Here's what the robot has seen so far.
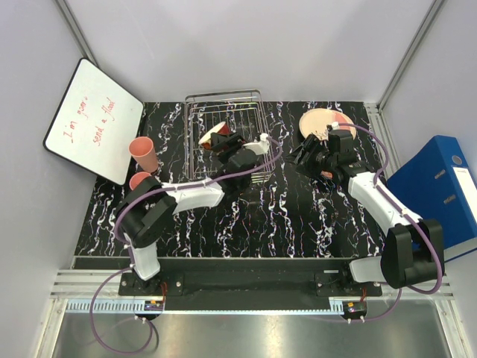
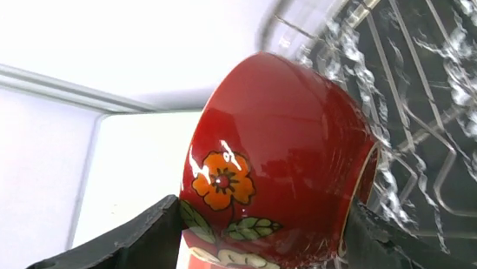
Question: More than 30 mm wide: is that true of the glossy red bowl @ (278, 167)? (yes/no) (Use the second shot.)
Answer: yes

